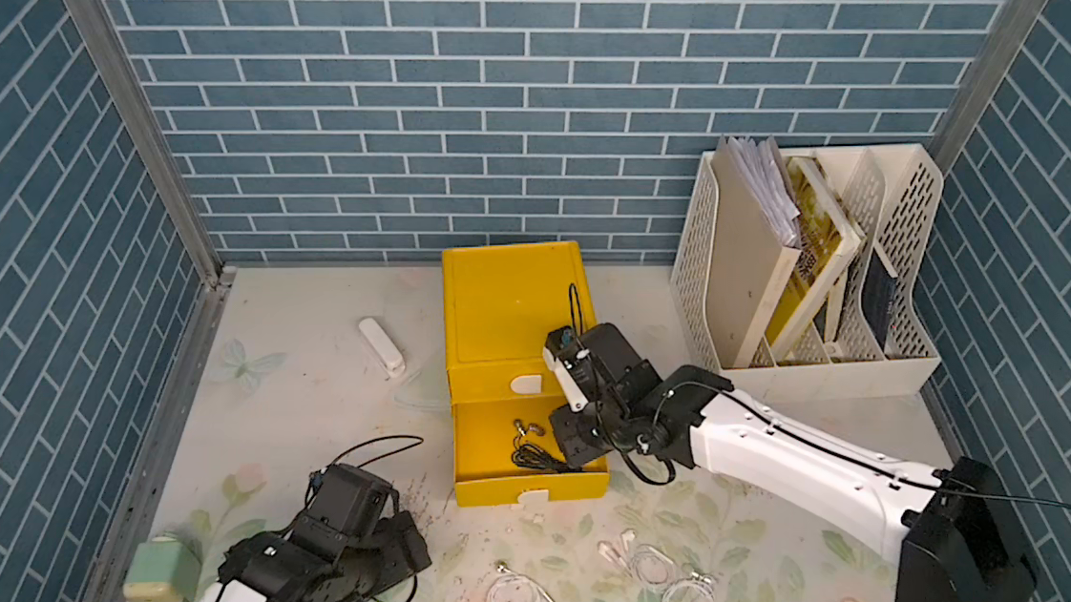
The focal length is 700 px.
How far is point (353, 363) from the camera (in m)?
1.099
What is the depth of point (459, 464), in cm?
89.6
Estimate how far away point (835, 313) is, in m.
1.068
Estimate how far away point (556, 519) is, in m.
0.939
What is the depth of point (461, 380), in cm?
83.9
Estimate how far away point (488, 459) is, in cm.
90.2
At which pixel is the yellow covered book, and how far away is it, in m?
(828, 244), 0.917 m
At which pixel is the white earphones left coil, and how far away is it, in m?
(512, 596), 0.869 m
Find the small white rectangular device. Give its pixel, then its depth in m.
(387, 349), 1.084 m
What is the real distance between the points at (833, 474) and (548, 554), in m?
0.473
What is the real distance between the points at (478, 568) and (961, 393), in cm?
77.1
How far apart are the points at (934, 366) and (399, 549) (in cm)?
80.1
